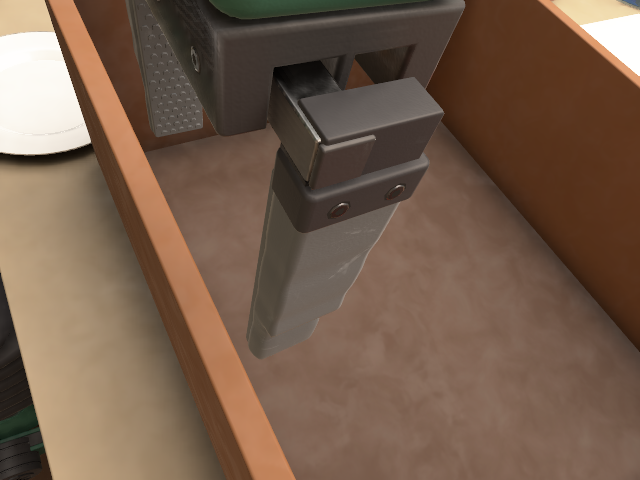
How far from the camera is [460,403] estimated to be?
47.2 cm

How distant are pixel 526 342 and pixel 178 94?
0.50 m

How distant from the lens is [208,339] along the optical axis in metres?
0.23

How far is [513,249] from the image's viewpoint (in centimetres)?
60.4

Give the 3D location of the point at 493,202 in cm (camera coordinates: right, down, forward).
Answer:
(25.8, -5.6, 64.4)

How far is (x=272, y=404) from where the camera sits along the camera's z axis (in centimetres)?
43.1

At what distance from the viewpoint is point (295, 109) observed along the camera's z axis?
6.8 cm

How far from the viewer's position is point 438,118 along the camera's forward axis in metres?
0.07

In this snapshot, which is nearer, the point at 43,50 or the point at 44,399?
the point at 44,399

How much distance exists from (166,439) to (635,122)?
588 mm

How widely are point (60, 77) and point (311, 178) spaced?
689mm

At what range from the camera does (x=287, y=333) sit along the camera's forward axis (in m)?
0.15

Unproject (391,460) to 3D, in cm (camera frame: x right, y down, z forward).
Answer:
(7.0, 21.7, 42.7)

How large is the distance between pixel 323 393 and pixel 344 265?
14.54 inches

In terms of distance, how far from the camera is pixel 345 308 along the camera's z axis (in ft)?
1.65

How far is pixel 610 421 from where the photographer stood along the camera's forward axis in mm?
497

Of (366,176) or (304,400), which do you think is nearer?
(366,176)

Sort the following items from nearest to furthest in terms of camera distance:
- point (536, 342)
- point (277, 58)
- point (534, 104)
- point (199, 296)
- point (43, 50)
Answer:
1. point (277, 58)
2. point (199, 296)
3. point (536, 342)
4. point (534, 104)
5. point (43, 50)

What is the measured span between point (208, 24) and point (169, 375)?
437mm

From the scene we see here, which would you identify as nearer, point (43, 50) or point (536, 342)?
point (536, 342)

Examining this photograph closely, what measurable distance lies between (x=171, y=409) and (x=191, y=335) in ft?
0.79

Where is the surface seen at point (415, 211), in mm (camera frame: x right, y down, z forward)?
(133, -40, 603)

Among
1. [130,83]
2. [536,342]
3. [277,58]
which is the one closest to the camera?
[277,58]
